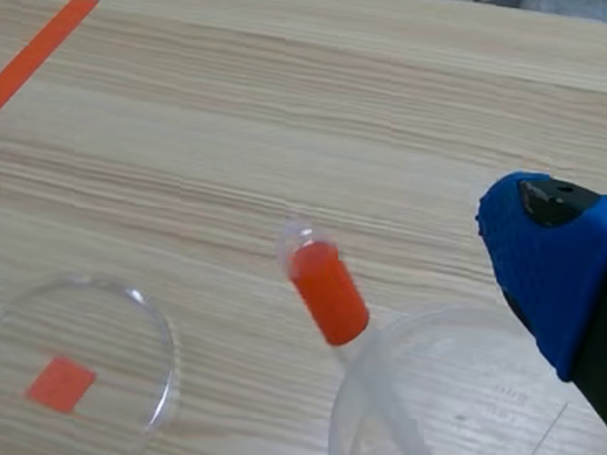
Please compute the straight-line distance between the spot at pixel column 32, row 294 and the spot at pixel column 398, row 363. Measure in inches. Roughly is fine. 6 in
How far does the spot at pixel column 42, row 228 sit from the spot at pixel column 358, row 282 in inches? Roughly is fine. 6 in
For my depth test, please say which of the spot at pixel column 277, row 330 and the spot at pixel column 200, row 63 is the farther object. the spot at pixel column 200, row 63
distance the spot at pixel column 200, row 63 and the spot at pixel column 134, row 154
Measure in inches. Roughly is fine. 3 in
The spot at pixel column 398, row 363 and the spot at pixel column 134, row 154: which one is nearer to the camera? the spot at pixel column 398, row 363
Quick one: depth of the spot at pixel column 42, row 228 in inches? Roughly is fine. 12 in
How far away from the viewer does the spot at pixel column 32, row 294 sit in inches? Roughly is fine. 11 in
So how far away from us is the spot at pixel column 358, row 282 in this picture in inches? Roughly is fine. 11 in
